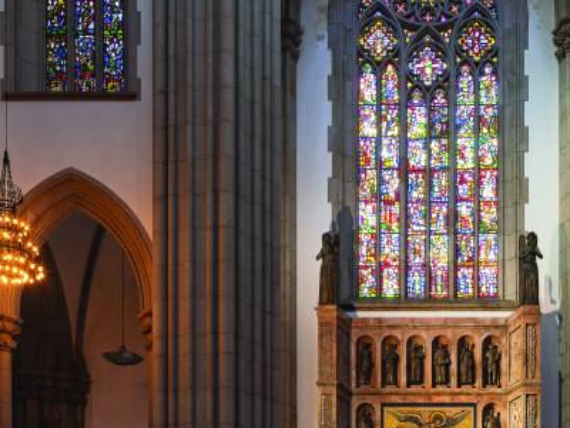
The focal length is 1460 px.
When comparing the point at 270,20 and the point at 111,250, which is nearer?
the point at 270,20

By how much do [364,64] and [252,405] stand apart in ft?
41.6

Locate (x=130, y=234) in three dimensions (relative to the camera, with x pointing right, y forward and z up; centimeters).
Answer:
(-276, 2658, -38)

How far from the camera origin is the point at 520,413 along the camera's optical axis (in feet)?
104

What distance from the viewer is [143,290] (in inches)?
1034

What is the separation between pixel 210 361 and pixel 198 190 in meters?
2.98

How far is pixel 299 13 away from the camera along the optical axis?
34879 millimetres

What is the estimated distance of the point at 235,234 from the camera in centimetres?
2526

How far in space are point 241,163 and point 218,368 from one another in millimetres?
3600

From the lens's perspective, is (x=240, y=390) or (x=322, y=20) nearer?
(x=240, y=390)

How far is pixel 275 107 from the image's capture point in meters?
26.6

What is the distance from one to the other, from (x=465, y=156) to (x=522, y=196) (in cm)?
178

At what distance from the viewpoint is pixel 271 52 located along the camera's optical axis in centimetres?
2656

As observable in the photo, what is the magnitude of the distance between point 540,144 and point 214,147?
11170mm

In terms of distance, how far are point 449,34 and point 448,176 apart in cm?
349

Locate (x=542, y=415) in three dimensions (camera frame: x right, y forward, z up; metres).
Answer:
(5.77, 32.36, -4.54)

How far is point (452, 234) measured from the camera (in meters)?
34.3

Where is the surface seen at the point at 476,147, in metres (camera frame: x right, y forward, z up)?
(4.57, 34.68, 1.59)

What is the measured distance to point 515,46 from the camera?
34766mm

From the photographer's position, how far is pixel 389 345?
109ft

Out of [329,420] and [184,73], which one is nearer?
[184,73]
